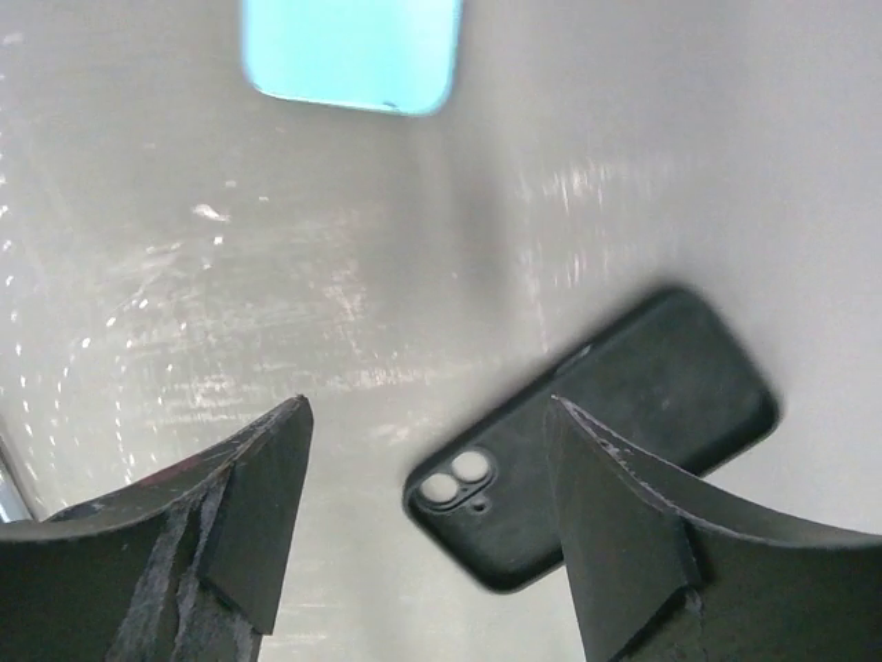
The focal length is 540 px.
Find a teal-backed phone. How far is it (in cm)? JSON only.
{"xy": [356, 54], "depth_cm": 18.6}
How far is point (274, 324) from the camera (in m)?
0.22
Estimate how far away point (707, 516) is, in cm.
7.4
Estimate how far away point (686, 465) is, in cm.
23.2
